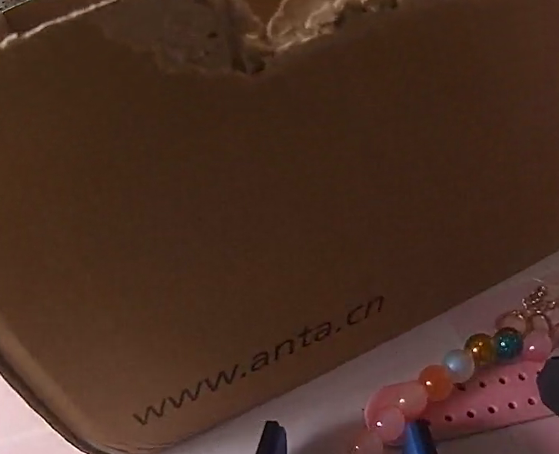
Input: Depth estimate for the surface at x=362, y=363, please. [millimetres]
Output: 138mm
Input: Depth estimate for the surface at x=229, y=289, please. [millimetres]
Output: 101mm
Input: Depth estimate for the surface at x=271, y=138, please. [millimetres]
Output: 84mm
